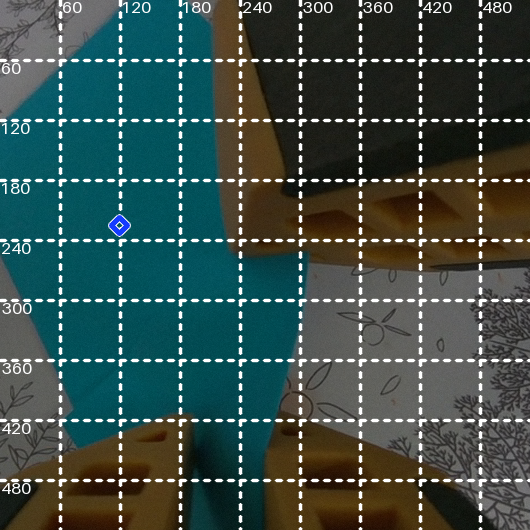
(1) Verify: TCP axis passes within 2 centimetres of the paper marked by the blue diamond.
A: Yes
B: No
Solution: B
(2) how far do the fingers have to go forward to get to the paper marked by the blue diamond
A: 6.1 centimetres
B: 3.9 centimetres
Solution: A
